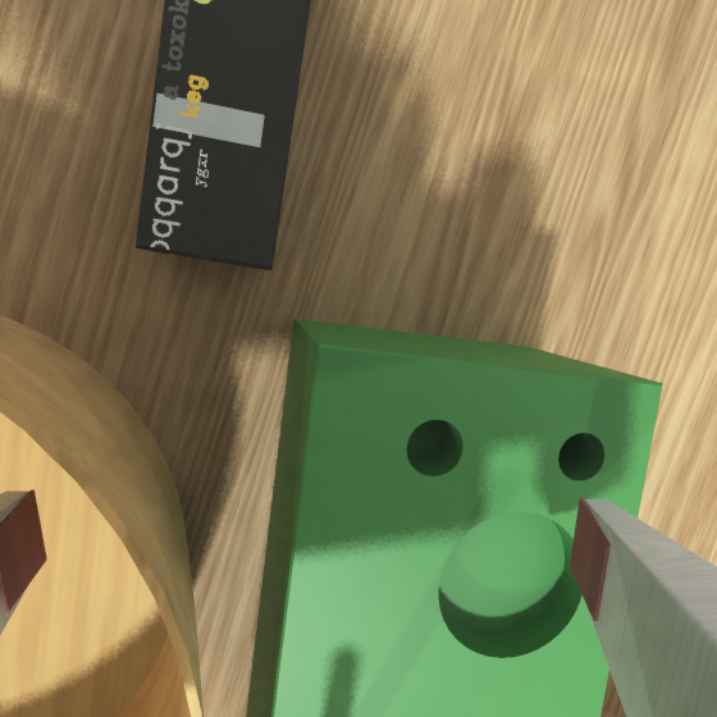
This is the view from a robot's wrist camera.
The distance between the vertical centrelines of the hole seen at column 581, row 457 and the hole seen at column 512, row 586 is 3.2 centimetres.
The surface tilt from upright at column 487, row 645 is 0°.
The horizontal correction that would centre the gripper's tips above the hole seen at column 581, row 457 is 6.0 centimetres.
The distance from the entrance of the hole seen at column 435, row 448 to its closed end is 1.4 centimetres.
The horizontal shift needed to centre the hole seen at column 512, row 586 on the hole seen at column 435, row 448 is 3.6 centimetres.
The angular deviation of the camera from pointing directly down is 12°.
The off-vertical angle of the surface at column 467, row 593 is 90°.
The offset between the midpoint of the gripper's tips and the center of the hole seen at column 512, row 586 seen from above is 4.8 centimetres.
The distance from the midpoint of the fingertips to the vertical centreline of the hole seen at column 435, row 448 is 3.0 centimetres.
